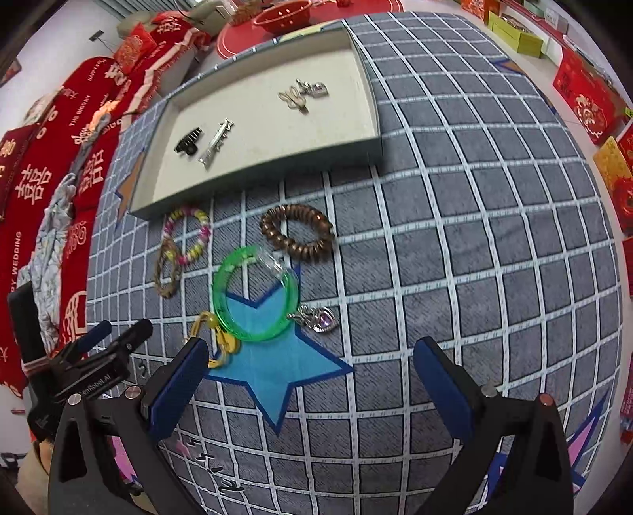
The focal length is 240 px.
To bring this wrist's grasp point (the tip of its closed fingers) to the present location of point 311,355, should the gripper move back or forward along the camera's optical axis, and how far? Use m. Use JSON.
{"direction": "forward", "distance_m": 0.041}

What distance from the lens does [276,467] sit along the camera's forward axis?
16.1cm

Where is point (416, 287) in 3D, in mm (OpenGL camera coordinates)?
(72, -11, -154)

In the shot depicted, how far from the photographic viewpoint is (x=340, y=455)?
14.8 cm

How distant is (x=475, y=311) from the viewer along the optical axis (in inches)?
5.39

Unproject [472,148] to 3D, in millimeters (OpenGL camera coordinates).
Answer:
(136, 102, -151)

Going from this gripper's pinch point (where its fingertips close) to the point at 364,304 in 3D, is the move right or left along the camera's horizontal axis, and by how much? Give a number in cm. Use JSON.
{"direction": "right", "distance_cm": 3.6}

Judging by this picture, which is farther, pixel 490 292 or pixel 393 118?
pixel 393 118

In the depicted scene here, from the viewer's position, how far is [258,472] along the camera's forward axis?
0.165 metres

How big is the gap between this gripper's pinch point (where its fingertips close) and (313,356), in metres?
0.048

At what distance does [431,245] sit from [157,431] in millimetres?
181

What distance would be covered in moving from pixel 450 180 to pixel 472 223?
1.46 inches

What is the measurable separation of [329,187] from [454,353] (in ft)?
0.513

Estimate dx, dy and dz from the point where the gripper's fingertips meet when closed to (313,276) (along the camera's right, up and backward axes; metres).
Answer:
(0.001, 0.032, -0.050)

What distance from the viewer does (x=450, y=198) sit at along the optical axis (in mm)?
154

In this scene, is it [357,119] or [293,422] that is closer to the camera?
[293,422]

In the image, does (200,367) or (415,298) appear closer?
(200,367)

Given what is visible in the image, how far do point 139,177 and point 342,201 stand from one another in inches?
10.41

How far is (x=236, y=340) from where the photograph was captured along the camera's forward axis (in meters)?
0.187

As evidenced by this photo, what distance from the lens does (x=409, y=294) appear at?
6.11 inches

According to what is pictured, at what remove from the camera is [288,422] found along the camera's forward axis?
16.7 cm

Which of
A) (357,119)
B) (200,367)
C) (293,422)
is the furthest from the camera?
(357,119)

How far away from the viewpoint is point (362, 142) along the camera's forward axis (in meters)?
0.148

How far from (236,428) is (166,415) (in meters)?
0.149

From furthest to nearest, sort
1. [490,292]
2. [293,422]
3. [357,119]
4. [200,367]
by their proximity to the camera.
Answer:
1. [357,119]
2. [293,422]
3. [490,292]
4. [200,367]

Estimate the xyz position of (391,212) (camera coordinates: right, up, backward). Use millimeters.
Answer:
(59, 42, -167)

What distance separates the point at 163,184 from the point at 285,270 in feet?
0.738
